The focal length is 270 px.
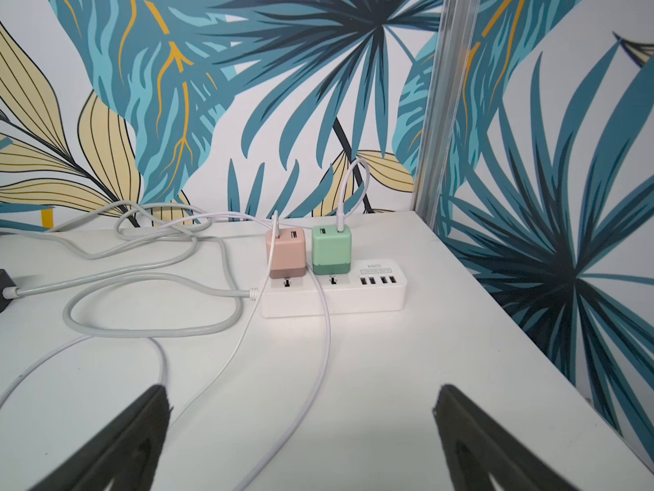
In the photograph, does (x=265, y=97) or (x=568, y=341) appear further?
(x=265, y=97)

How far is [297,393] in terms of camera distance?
231 millimetres

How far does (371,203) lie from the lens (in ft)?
1.86

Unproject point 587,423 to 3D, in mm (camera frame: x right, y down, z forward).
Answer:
(192, 123, 227)

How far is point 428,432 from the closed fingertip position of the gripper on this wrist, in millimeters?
165

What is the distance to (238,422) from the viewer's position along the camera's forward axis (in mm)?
209

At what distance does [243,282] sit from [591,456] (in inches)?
13.03

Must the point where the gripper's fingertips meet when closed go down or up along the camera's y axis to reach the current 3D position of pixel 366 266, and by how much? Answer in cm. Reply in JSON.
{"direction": "up", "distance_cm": 2.6}

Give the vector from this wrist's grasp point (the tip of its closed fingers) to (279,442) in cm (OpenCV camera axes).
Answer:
(-2.6, 8.3, 10.3)

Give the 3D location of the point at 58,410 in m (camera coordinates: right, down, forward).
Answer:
(-0.220, 0.126, 0.206)

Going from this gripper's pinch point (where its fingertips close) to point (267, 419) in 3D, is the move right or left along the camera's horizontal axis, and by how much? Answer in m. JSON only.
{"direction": "left", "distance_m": 0.038}

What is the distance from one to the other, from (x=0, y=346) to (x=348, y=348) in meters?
0.35

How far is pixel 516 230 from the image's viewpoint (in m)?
0.37

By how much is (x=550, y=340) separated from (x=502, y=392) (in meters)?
0.14

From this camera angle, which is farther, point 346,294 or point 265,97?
point 265,97

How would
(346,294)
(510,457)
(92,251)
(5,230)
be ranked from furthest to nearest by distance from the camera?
(5,230) → (92,251) → (346,294) → (510,457)

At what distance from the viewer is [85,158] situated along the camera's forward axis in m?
0.42

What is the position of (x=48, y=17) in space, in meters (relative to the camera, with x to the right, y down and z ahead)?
(-0.378, -0.288, 0.332)

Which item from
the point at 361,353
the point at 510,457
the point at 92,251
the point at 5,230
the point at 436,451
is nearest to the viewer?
the point at 510,457

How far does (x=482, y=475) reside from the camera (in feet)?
0.28

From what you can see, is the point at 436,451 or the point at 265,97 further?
the point at 265,97

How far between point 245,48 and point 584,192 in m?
0.45

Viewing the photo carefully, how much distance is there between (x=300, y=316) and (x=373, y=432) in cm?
12.7

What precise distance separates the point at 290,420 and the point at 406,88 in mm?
479

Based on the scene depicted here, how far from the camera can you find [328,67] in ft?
1.43

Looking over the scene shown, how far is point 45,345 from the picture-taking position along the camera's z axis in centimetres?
25.5

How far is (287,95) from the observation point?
1.452 feet
